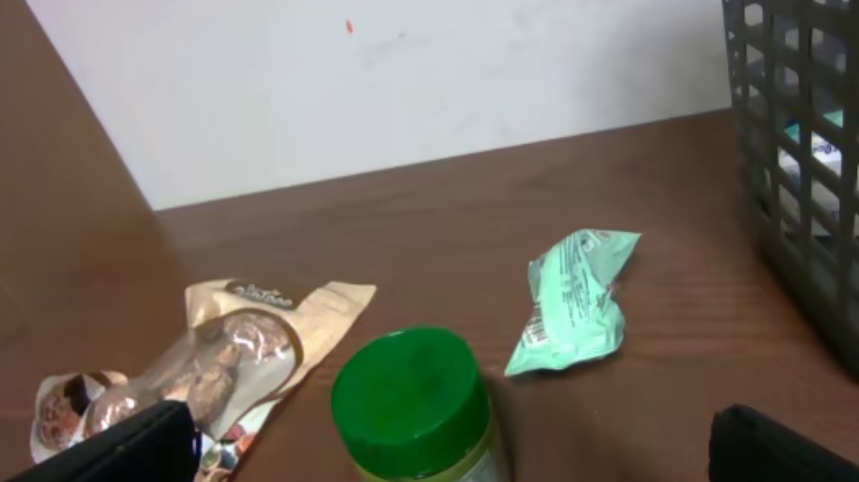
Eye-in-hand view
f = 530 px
Operator: In image terms, is the green-lidded jar left of the end effector? Reply YES or NO.
Robot: YES
Operator: Does reaching the mint packet at (575, 324) mean moving the hand left or right?
Robot: Right
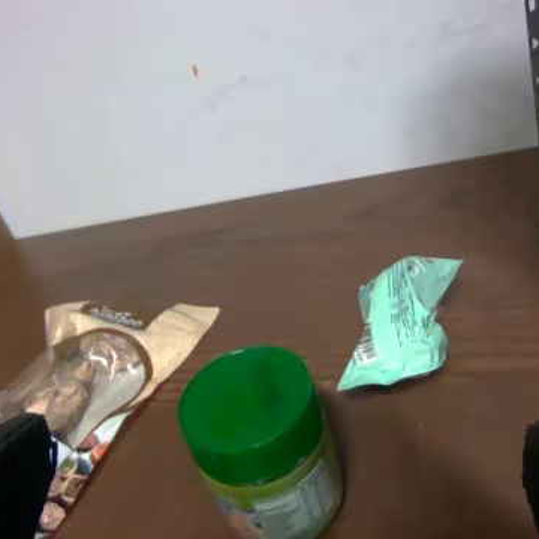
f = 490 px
Operator: In image terms, is the green-lidded jar left of the end effector? Reply YES or NO.
Robot: YES
Operator: Does reaching the mint packet mean moving the hand left or right?
Robot: Right
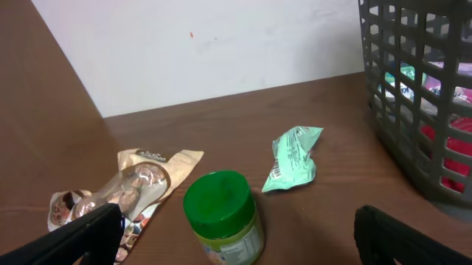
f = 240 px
Operator: In image terms, is the mint packet at (293, 168) left of the end effector? Reply YES or NO.
Robot: NO
Operator: Does reaching the green-lidded jar mean moving the hand left or right?
Robot: Left
